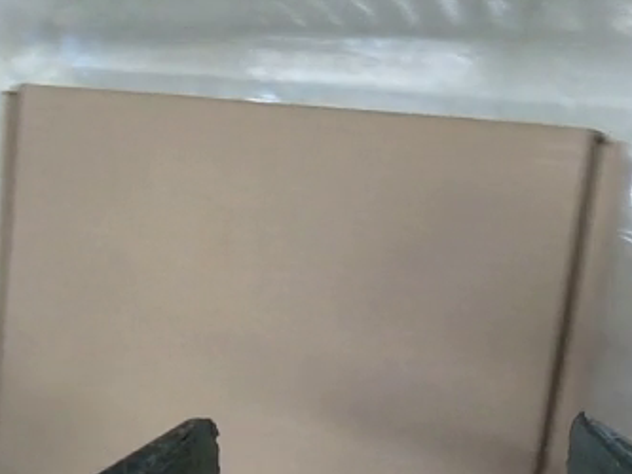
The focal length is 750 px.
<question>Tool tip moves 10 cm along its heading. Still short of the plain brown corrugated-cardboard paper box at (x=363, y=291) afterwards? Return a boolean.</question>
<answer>false</answer>
